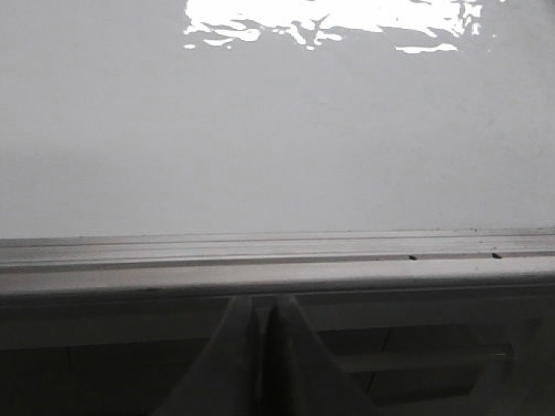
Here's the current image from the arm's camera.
depth from camera for the point at (124,78)
In mm, please.
Answer:
191 millimeters
Is the point at (46,24) nearer to the camera than the point at (501,115), or the other way round?
Answer:
the point at (46,24)
From the point at (501,115), how far is the point at (223,255) in mm?
Answer:
125 millimeters
Give me the depth of the point at (224,365). In mm, please.
Answer:
85 millimeters
